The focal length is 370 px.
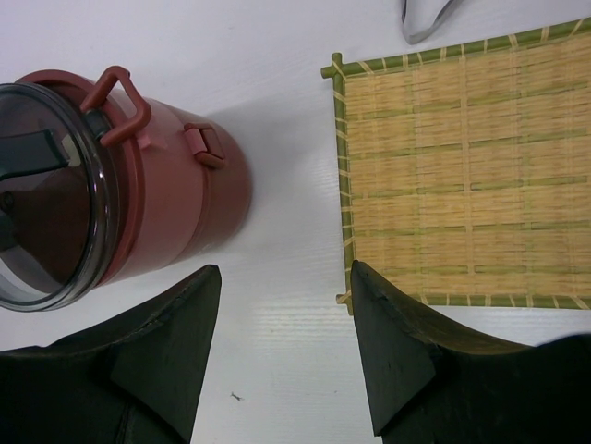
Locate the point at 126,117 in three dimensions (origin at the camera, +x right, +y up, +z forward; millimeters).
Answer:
(-99, 62, 210)

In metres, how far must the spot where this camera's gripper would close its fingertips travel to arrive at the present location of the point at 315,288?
0.212

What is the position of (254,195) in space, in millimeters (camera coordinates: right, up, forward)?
(-43, 29, 368)

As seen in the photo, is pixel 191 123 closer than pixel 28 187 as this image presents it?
No

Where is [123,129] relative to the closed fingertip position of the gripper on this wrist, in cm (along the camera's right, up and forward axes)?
(-9.1, 7.2, 5.2)

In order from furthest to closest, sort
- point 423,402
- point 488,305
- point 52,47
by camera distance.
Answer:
point 52,47 > point 488,305 > point 423,402

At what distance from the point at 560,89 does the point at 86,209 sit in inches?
13.14

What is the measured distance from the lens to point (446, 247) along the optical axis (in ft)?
1.007

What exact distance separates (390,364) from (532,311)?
26.5 centimetres

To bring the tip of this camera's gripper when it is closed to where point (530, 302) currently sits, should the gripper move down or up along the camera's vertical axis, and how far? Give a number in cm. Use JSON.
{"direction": "down", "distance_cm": 4.3}

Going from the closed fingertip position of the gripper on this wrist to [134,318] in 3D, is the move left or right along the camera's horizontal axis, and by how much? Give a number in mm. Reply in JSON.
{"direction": "left", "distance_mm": 35}

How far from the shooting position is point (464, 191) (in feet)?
0.984

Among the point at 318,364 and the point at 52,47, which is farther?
the point at 52,47

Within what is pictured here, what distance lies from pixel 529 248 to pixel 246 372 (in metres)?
0.296

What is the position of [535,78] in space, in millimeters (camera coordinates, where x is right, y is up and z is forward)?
(179, 110, 272)

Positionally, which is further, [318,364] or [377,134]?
[318,364]

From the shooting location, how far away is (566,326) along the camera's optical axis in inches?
11.25

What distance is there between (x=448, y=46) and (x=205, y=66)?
0.231 metres

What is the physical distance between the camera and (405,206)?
0.315 meters

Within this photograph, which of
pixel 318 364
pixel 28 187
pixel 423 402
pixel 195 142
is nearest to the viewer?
pixel 423 402

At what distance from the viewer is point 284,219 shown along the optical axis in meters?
0.359

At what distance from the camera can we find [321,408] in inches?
14.37

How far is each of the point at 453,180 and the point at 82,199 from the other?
0.887 feet

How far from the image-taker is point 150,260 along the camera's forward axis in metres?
0.253

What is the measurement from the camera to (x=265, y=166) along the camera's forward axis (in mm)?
360

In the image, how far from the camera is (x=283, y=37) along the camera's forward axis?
342 mm

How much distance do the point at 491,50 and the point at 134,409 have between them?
32.4 centimetres
